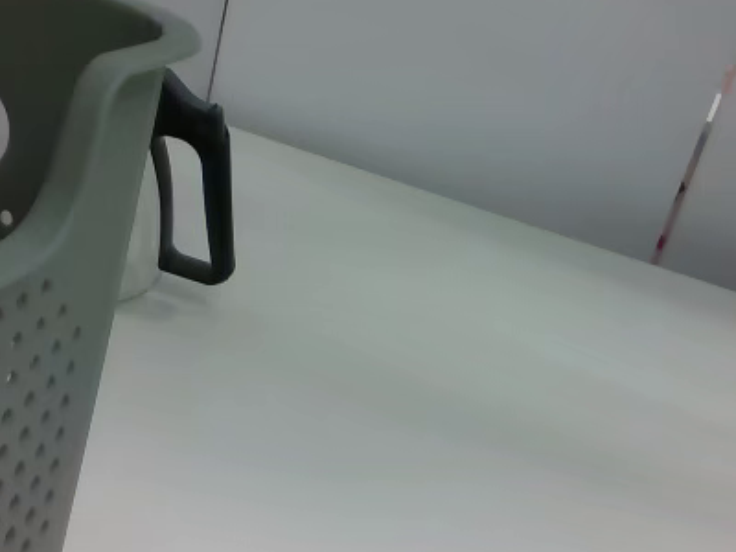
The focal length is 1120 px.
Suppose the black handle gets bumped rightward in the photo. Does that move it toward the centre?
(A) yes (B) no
(A) yes

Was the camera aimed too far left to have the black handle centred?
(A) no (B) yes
(A) no

